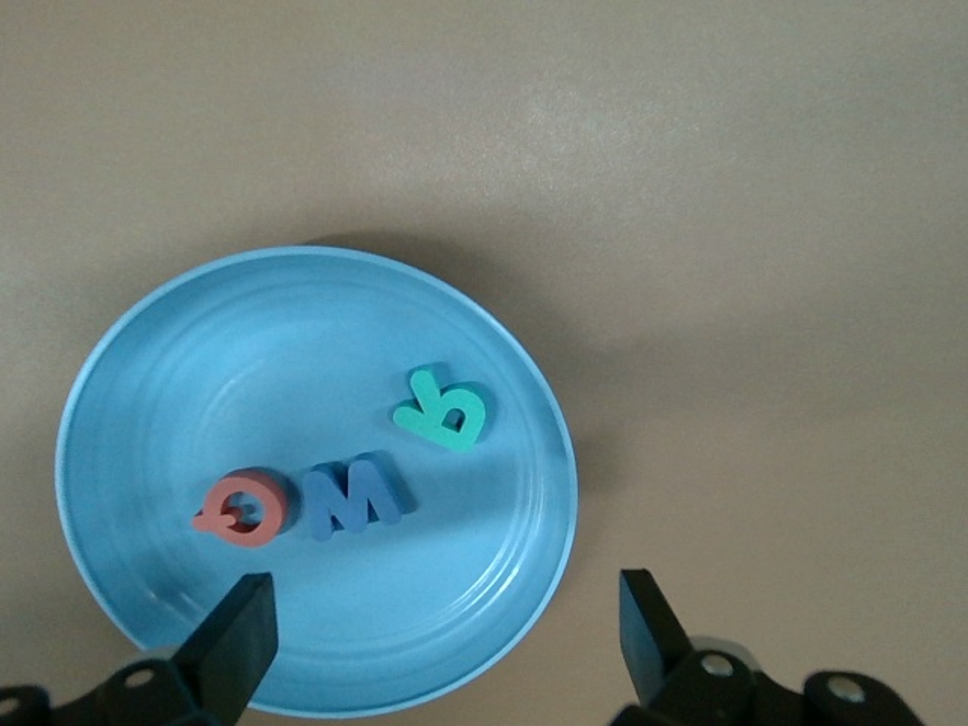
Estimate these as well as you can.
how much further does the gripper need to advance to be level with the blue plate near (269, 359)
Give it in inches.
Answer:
The blue plate near (269, 359): 3.0 inches.
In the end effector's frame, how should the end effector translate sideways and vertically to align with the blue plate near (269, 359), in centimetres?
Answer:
You'd move 7.5 centimetres left and 5.4 centimetres up.
